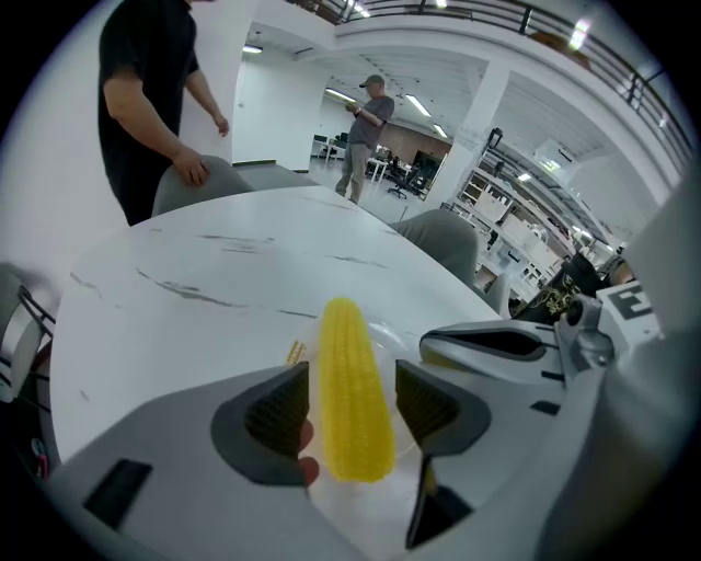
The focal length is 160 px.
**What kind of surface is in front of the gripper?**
It is a white tabletop with grey, marble-like veining.

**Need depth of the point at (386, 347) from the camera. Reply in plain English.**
About 181 millimetres from the camera.

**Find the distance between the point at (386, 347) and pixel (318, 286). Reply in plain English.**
It's about 115 millimetres.

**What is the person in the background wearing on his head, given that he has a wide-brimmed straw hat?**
It is a dark cap, not a straw hat.

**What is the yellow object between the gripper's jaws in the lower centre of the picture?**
It is a corn cob.

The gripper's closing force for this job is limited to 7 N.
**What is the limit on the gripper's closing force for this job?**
7 N

